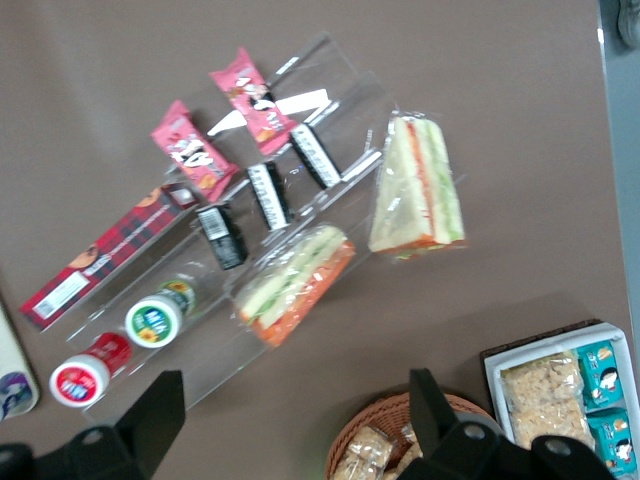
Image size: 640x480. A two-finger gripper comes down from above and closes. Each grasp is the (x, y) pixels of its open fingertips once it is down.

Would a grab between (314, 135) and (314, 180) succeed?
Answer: No

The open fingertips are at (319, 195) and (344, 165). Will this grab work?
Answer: Yes

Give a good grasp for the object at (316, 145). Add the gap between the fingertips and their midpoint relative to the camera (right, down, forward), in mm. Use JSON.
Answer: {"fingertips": [[296, 170], [333, 145]], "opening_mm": 51, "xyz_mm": [-11, -94, 443]}

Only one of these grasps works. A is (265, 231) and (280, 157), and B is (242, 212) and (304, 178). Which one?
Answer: B

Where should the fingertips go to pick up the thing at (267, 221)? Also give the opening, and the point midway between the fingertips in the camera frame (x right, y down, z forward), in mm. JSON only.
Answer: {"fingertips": [[250, 202], [294, 188]], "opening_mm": 54, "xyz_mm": [-60, -52, 448]}

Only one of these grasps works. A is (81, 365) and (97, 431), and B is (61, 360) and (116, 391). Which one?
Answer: B

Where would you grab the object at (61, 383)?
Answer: [[67, 348], [116, 393]]

